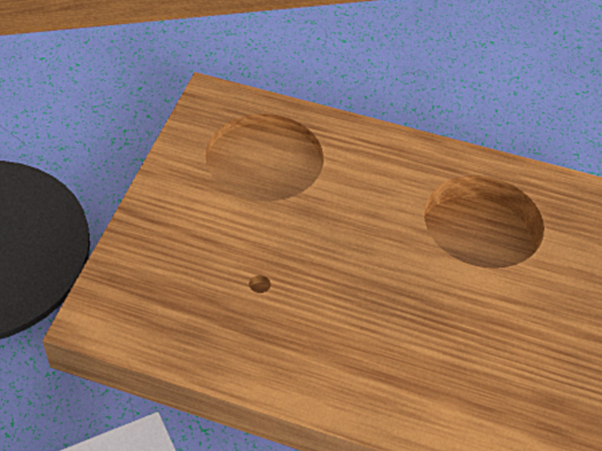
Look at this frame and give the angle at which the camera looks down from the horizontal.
51°
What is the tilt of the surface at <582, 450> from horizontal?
0°
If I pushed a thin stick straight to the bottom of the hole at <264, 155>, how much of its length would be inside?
0.2 inches
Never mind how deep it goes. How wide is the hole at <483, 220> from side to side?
1.9 inches
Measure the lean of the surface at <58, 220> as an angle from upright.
90°
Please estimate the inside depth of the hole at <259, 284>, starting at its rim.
0.2 inches
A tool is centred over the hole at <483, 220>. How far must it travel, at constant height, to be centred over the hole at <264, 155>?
3.7 inches
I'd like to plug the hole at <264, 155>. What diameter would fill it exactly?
2.0 inches
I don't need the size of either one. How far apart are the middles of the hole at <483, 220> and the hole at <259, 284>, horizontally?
3.8 inches
